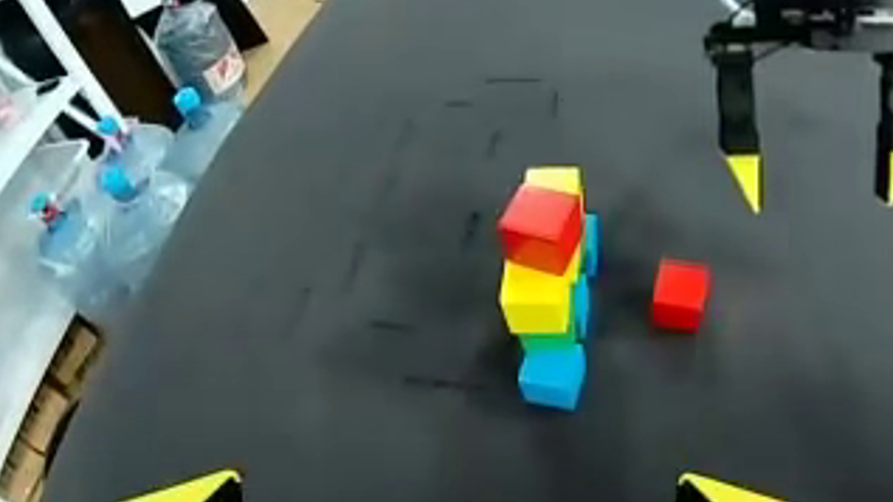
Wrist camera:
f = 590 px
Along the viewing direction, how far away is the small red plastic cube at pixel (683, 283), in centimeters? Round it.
34 centimeters.
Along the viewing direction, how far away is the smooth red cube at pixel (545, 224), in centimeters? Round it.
27 centimeters.
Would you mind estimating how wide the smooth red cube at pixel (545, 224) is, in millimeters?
41 millimeters.
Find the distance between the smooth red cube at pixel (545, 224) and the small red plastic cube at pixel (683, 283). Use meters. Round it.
0.12 meters.
